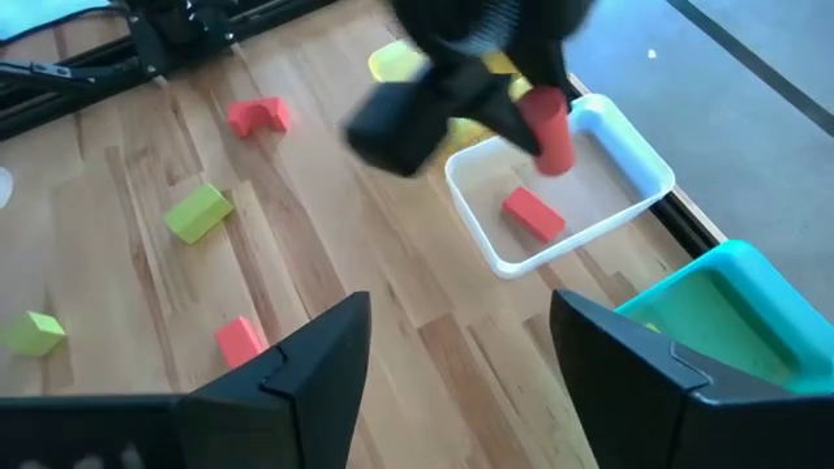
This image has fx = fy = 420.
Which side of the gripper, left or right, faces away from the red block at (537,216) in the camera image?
Left.
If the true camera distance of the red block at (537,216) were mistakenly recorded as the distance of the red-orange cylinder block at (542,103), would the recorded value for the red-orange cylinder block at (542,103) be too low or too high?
Too high.
